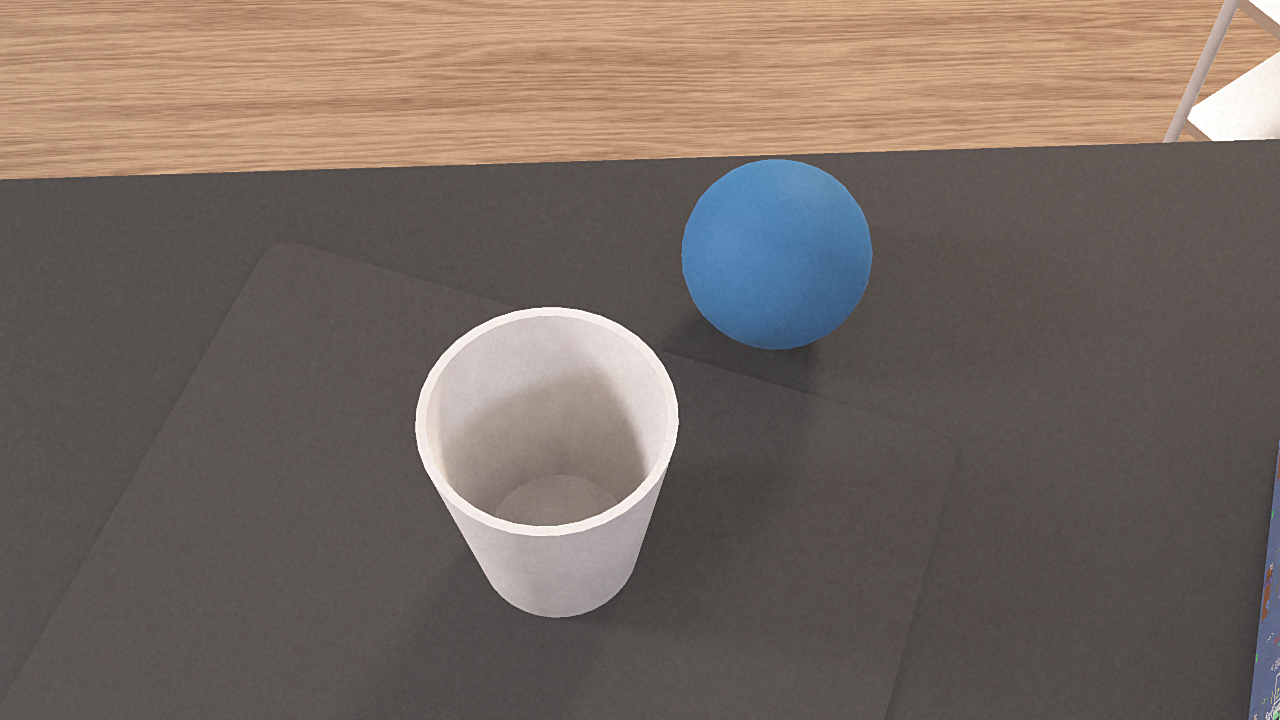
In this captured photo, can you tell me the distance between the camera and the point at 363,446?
55.6 cm

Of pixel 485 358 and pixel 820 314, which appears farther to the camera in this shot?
pixel 820 314

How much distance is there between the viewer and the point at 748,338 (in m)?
0.549

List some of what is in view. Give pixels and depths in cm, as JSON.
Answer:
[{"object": "ball", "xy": [776, 254], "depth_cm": 52.7}]

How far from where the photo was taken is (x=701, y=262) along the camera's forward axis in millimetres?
542

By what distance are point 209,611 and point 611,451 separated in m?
0.142

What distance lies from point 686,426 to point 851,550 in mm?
72

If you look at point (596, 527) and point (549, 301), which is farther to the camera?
point (549, 301)

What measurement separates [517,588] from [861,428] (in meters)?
0.139

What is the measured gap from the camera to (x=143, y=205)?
0.613 meters

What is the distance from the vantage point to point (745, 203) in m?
0.534

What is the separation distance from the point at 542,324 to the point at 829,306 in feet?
0.355

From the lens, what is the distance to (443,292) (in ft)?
1.934

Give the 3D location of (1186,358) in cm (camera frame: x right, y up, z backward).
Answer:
(19.8, 0.1, -57.8)

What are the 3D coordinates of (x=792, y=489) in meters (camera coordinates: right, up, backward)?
(0.052, -0.044, -0.547)

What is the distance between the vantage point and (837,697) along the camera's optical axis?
1.667ft

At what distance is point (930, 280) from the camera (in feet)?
1.953

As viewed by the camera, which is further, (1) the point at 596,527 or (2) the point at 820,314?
(2) the point at 820,314
